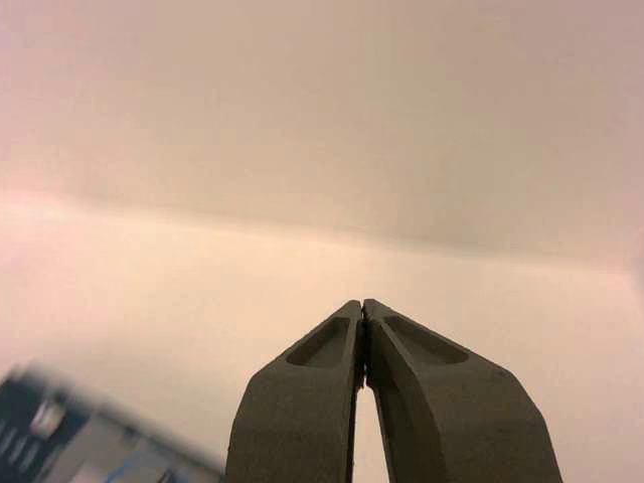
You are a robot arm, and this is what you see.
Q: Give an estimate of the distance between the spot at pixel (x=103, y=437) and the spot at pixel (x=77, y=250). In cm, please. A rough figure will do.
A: It comes to 40 cm.
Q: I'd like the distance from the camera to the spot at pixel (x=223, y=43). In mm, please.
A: It's roughly 513 mm from the lens.
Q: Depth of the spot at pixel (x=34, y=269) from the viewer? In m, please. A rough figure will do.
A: 0.65 m.
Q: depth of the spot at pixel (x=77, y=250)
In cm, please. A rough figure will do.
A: Somewhere near 68 cm.
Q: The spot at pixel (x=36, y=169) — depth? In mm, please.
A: Looks like 744 mm.
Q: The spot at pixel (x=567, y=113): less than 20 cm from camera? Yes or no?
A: No
